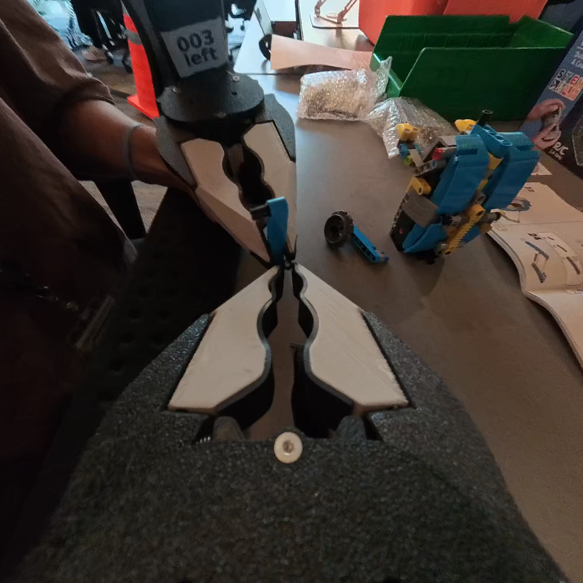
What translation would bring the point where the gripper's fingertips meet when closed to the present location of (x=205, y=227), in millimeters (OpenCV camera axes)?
(-94, -55, 117)

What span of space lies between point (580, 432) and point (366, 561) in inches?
10.16

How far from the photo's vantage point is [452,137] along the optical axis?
0.198 meters

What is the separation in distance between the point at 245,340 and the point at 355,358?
0.036 metres

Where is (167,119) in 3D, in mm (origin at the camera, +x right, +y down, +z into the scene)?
(-84, -117, 166)

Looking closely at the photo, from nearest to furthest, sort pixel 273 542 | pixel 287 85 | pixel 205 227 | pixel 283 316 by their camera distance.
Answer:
pixel 273 542 → pixel 283 316 → pixel 205 227 → pixel 287 85

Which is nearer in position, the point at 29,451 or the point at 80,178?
the point at 29,451

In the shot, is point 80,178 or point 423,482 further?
point 80,178

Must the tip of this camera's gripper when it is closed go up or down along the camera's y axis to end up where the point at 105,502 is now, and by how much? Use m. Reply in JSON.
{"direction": "down", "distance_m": 0.056}

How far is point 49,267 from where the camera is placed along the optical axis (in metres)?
0.229

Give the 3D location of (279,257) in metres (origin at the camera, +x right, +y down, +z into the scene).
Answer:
(-0.007, -0.019, 0.140)

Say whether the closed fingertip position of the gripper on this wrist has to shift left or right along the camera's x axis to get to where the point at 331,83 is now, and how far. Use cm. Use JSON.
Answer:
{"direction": "right", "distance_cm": 7.5}

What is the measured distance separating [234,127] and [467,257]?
0.272 meters

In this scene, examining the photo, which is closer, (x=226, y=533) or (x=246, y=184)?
(x=226, y=533)

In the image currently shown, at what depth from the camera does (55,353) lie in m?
0.224

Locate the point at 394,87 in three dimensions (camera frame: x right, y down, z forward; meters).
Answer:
(0.178, -0.350, 0.421)

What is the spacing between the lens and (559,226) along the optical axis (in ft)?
0.928

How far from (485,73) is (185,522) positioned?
0.615 m

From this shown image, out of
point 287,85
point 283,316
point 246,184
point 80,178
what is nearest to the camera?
point 246,184

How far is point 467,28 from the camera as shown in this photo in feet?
1.597

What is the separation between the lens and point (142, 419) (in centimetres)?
6.1

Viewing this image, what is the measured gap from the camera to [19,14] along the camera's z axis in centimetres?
23.9

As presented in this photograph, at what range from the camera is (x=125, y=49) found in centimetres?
271.3

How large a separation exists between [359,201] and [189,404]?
32.6cm

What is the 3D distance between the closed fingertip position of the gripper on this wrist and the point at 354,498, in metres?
0.121

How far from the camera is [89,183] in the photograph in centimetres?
131.6

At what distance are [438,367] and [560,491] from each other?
0.325 feet
